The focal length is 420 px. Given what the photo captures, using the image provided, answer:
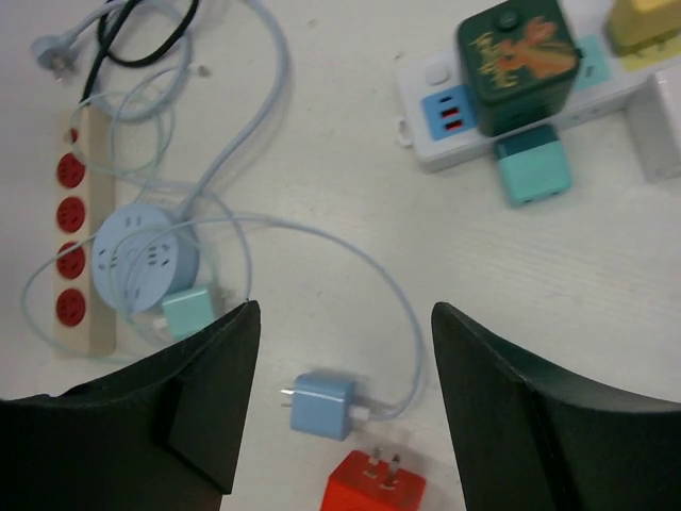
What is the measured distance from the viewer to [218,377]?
0.103 m

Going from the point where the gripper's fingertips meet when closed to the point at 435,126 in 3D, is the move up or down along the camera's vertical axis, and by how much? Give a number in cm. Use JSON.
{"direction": "up", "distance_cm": 11.4}

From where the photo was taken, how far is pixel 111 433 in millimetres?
57

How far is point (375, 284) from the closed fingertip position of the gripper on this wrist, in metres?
0.183

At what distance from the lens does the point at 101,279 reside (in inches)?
15.00

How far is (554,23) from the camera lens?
8.71 inches

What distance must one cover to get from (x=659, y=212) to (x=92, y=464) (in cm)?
33.2

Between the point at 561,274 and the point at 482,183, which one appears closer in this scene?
the point at 561,274

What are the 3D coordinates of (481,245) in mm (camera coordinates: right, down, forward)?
(98, -12, 309)

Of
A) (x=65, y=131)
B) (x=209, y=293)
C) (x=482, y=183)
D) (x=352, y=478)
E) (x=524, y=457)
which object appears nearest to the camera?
(x=524, y=457)

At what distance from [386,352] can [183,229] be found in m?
0.208

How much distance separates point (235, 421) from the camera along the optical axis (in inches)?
4.68

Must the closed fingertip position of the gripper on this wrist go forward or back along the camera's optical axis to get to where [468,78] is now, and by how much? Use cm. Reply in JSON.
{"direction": "forward", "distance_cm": 9.0}

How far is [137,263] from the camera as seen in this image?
369 millimetres

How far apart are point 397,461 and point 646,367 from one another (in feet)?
0.590

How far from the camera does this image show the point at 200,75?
0.401 metres

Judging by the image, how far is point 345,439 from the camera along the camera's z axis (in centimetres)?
30.8

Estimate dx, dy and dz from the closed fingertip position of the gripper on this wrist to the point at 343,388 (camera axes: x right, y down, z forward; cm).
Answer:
(-0.3, 7.4, 15.8)

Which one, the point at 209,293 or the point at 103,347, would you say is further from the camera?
the point at 103,347

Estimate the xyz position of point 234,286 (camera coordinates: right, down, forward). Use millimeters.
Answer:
(-101, 22, 370)

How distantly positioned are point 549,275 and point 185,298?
283 millimetres

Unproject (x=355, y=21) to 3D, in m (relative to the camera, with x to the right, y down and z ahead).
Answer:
(0.006, -0.206, 0.356)

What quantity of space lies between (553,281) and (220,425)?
258mm

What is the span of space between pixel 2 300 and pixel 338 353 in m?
0.399

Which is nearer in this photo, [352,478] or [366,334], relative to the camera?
[352,478]

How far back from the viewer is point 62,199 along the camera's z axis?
40.5 centimetres

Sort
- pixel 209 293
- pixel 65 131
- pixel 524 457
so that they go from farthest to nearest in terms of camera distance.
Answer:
pixel 65 131 > pixel 209 293 > pixel 524 457
